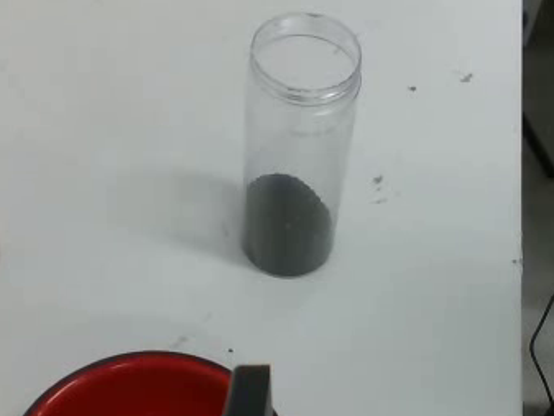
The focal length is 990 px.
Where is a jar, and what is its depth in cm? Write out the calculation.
Position in the image: (303, 73)
Opposite edges: (245, 140), (348, 150)
Apparent size = sqrt((348 - 245)^2 + (150 - 140)^2) = 103 px
Real size ≈ 6.1 cm
Depth = focal length * real size / apparent size = 990 * 6.1 / 103 = 58.6 cm
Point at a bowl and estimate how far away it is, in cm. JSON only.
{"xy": [142, 390], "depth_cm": 57.3}
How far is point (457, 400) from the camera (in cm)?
63.3
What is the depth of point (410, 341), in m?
0.654
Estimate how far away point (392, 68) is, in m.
0.788
